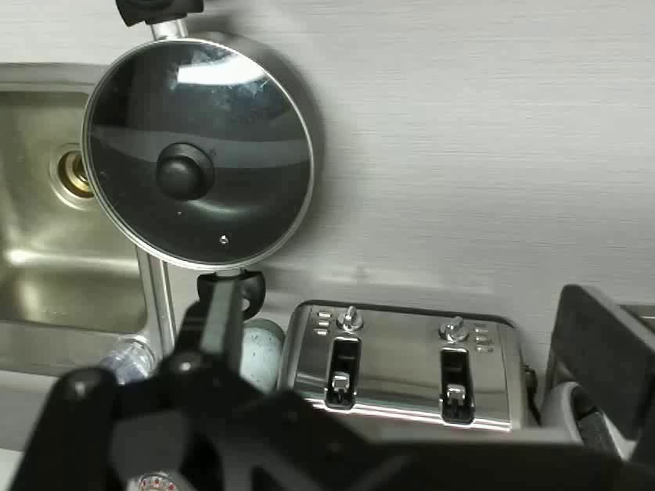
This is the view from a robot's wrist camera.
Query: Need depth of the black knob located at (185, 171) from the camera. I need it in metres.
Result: approx. 0.536 metres
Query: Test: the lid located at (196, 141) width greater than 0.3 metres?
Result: no
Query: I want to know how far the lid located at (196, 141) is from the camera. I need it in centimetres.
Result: approx. 56.9 centimetres
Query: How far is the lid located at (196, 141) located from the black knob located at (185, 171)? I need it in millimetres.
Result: approx. 47 millimetres
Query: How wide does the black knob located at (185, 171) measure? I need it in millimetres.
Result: approx. 53 millimetres
